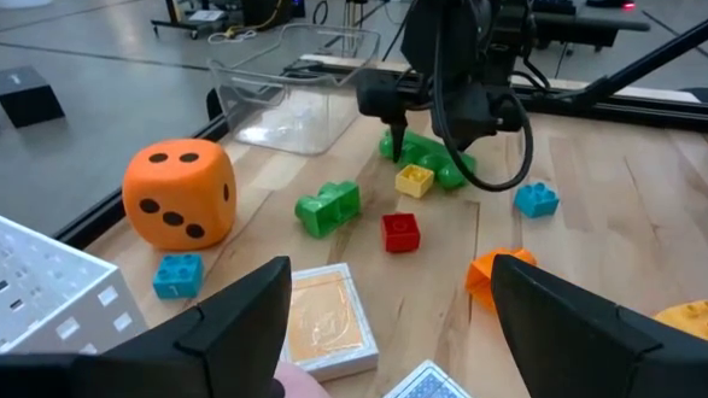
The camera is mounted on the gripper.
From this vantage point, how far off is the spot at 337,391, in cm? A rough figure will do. 26 centimetres, roughly.
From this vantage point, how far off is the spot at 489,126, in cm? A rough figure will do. 37 centimetres, roughly.
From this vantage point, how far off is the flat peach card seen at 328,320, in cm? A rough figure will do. 28 centimetres, roughly.
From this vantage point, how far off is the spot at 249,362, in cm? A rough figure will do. 8 centimetres, roughly.
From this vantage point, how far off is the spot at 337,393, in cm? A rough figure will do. 26 centimetres, roughly.
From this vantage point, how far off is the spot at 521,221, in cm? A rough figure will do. 41 centimetres, roughly.
